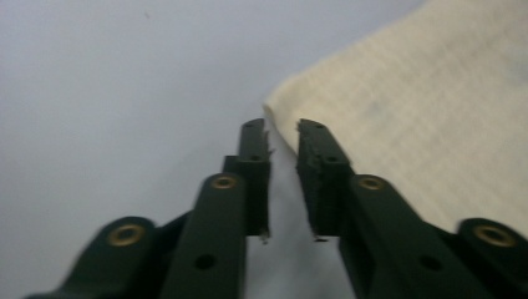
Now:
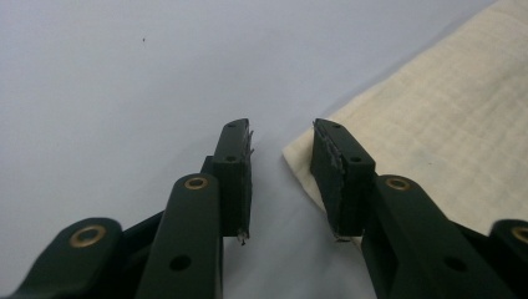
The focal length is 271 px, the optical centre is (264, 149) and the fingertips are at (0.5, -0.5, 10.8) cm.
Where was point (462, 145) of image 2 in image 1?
[409, 100]
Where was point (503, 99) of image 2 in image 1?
[446, 65]
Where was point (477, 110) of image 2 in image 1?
[424, 72]
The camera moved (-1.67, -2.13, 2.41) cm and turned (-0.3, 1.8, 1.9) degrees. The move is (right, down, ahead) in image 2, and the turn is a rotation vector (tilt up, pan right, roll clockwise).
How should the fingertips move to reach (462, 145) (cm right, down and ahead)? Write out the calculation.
Same point in image 1: (409, 100)
Lens distortion: small
Without the rotation = (409, 100) rotated by (0.3, -1.8, -1.9) degrees = (397, 95)
Parallax in x = 397 − 462 = -65 px
Pixels from centre = 397 − 264 = 133 px
Depth = (focal length × move right − pixels from centre × move ahead) ÷ parallax = (271 × (-1.67) − 133 × 2.41) ÷ (-65) = (-452.57 − 320.53) ÷ (-65) = -773.1 ÷ (-65) = 11.9 cm
Right of the camera = (x − centre x) × depth ÷ focal length = (462 − 264) × 11.9 ÷ 271 = 8.7 cm
Down from the camera = (y − centre y) × depth ÷ focal length = (145 − 149) × 11.9 ÷ 271 = -0.2 cm
Offset = (right, down, depth) − fingertips = (8.7, -0.2, 11.9) − (0.5, -0.5, 10.8) = (8.2, 0.3, 1.1) cm
Would closing now pinch that exact spot? no
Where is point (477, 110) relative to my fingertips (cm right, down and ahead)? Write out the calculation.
Same point in image 1: (424, 72)
Lens distortion: small
Without the rotation = (424, 72) rotated by (0.3, -1.8, -1.9) degrees = (410, 67)
Parallax in x = 410 − 477 = -67 px
Pixels from centre = 410 − 264 = 146 px
Depth = (focal length × move right − pixels from centre × move ahead) ÷ parallax = (271 × (-1.67) − 146 × 2.41) ÷ (-67) = (-452.57 − 351.86) ÷ (-67) = -804.43 ÷ (-67) = 12.0 cm
Right of the camera ≈ 9.6 cm
Down from the camera ≈ -1.8 cm
Offset = (right, down, depth) − fingertips = (9.6, -1.8, 12.0) − (0.5, -0.5, 10.8) = (9.1, -1.3, 1.2) cm
Would closing now pinch that exact spot? no
